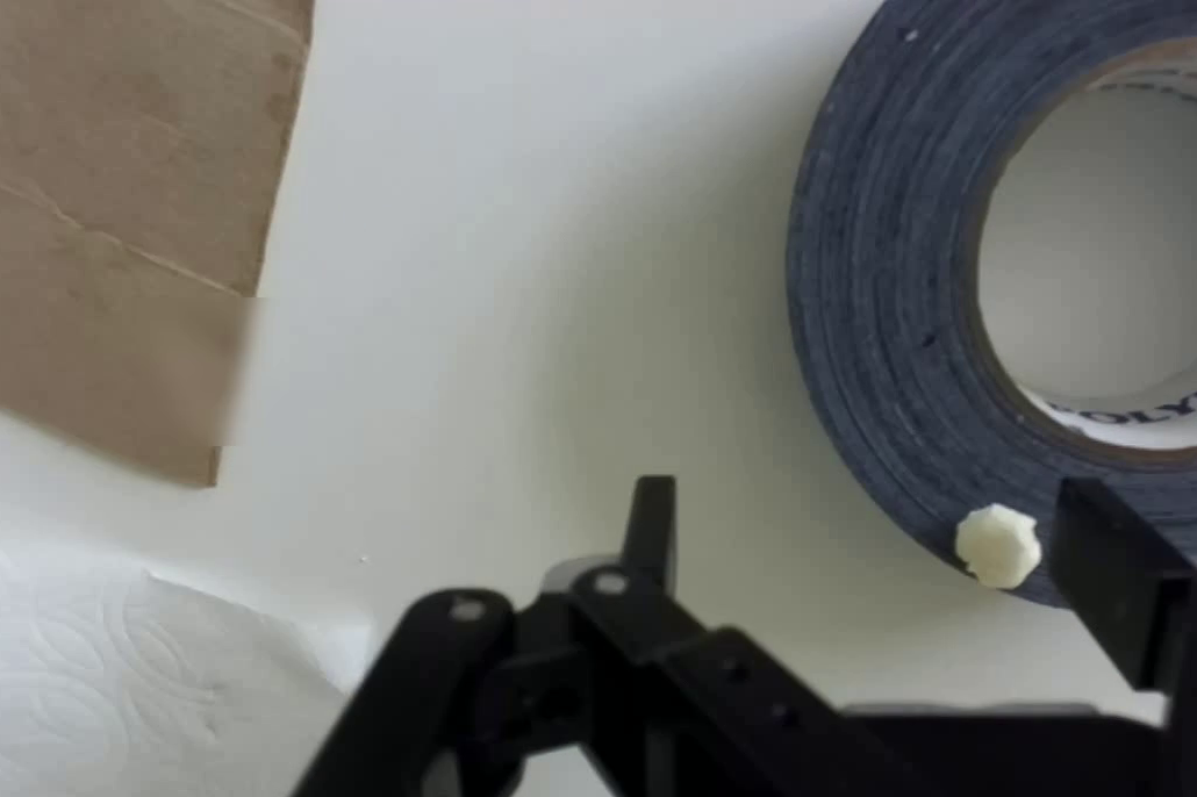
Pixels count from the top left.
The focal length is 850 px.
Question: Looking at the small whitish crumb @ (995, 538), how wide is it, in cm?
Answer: About 1.7 cm.

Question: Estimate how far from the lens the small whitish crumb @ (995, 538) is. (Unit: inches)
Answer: About 6.9 in.

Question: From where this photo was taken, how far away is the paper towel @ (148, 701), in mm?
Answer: About 288 mm.

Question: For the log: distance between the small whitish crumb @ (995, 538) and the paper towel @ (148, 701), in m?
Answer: About 0.281 m.

